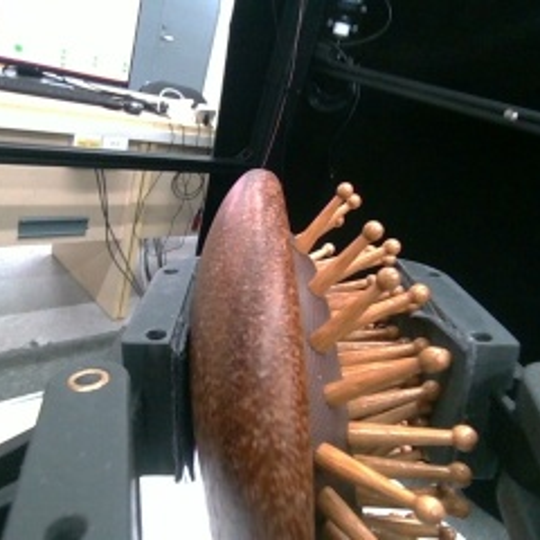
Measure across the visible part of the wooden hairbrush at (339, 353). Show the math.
Real size ≈ 4.4 cm
Edges: (191, 355), (445, 352)
Size in pixels = √((445 - 191)² + (355 - 352)²) = 254 px
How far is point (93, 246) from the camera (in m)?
1.785
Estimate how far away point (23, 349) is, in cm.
149.8
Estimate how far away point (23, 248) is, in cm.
205.3
